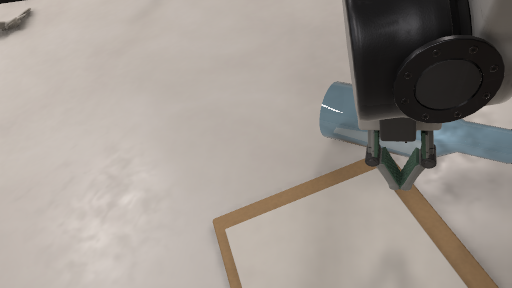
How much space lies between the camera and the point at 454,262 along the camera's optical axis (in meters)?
0.48

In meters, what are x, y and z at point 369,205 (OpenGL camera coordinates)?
(0.151, -0.082, -0.555)

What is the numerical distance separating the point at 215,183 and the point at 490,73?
50.5 cm

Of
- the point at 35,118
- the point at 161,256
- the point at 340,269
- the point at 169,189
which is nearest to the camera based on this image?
the point at 340,269

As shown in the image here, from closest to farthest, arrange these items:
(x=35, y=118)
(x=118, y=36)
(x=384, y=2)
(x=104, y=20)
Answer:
1. (x=384, y=2)
2. (x=35, y=118)
3. (x=118, y=36)
4. (x=104, y=20)

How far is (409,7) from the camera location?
209 millimetres

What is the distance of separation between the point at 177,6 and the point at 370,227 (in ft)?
3.07

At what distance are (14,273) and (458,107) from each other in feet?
2.19

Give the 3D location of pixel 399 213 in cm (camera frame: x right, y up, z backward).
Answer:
(18.5, -8.9, -53.5)

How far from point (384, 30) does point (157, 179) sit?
561 mm

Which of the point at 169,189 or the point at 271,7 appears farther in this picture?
the point at 271,7

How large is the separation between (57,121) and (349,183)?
67.2 centimetres

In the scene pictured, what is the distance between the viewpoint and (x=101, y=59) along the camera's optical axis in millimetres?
1090

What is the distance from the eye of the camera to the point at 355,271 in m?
0.49

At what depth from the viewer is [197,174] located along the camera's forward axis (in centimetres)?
69.4

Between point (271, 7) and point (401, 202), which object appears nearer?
point (401, 202)

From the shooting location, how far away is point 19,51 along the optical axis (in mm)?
1266

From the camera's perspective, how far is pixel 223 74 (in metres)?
0.90

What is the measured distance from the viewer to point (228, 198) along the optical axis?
640 mm

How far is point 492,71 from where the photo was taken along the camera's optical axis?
0.685 ft

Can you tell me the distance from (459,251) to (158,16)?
101.2 centimetres

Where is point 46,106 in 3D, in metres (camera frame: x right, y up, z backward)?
(-0.495, 0.089, -0.983)

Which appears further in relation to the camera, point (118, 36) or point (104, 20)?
point (104, 20)
